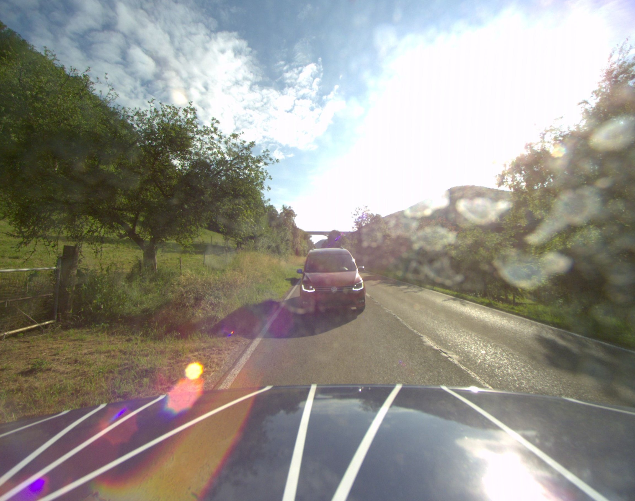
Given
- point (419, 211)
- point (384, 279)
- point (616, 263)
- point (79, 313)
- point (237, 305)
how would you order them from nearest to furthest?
point (79, 313), point (237, 305), point (616, 263), point (384, 279), point (419, 211)

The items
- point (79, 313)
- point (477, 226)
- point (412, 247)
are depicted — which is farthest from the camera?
point (412, 247)

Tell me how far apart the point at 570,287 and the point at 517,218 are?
20.0 feet

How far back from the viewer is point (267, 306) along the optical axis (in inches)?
316

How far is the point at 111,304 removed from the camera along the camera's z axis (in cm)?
592

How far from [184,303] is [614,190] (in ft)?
46.4

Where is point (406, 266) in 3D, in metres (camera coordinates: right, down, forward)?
(8.34, 1.50, 23.80)

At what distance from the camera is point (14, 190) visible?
719 cm

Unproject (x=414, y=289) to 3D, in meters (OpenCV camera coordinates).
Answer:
(4.59, 1.86, 11.97)

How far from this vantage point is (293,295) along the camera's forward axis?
35.3ft

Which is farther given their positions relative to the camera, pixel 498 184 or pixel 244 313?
pixel 498 184

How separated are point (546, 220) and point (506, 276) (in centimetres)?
465

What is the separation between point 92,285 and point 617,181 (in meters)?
16.5

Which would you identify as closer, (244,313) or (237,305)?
(244,313)

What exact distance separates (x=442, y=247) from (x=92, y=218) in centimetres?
1678

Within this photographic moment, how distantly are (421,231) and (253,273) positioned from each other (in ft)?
41.3

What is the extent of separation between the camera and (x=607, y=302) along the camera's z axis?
803cm

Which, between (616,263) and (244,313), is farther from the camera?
(616,263)

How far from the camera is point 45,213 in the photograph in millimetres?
6766

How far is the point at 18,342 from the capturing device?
4475 mm

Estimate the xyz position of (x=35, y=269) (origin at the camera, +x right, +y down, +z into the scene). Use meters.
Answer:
(-11.99, 0.80, 10.53)

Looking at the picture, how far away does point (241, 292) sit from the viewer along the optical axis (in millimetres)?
9556

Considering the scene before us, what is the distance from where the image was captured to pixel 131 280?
7322 millimetres
